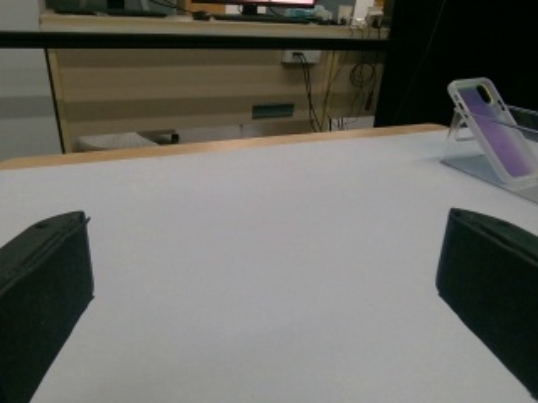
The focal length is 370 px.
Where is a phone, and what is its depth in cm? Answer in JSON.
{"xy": [476, 98], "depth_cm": 46.8}
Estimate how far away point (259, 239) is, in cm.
30.8
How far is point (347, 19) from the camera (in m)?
1.74
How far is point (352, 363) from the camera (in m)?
0.20
